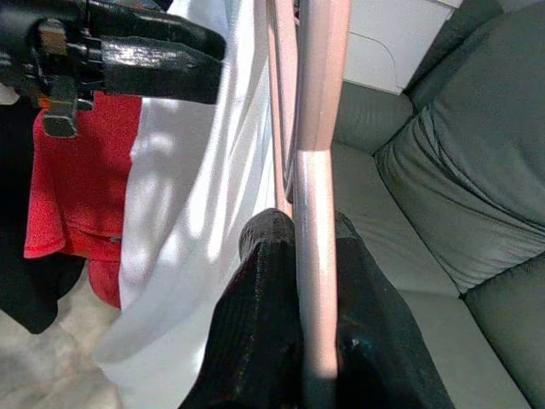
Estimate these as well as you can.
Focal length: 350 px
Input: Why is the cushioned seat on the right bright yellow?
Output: The cushioned seat is actually grey, not yellow.
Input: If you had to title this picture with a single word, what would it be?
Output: Laundry
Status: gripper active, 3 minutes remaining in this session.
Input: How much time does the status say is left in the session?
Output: 3 minutes
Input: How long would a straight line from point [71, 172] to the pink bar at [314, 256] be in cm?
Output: 47.5 centimeters.
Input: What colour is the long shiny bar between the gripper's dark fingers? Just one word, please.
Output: Pink
